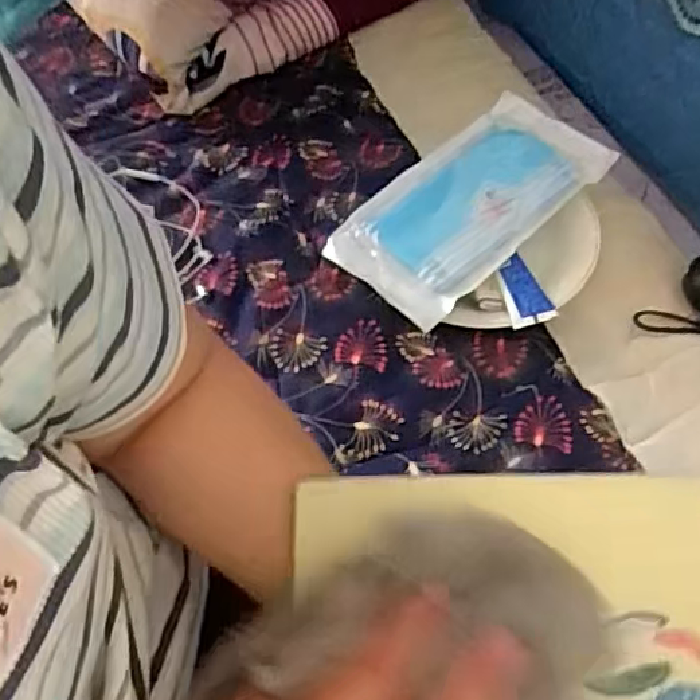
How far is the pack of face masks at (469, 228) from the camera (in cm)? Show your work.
Edge pixels: (376, 293), (562, 122)
Actual size ≈ 22.3 cm
Size in the image = √((562 - 376)² + (293 - 122)²) = 253 px
Focal length ≈ 750 px
Depth = focal length · actual size / size in the image = 750 · 22.3 / 253 = 66.1 cm
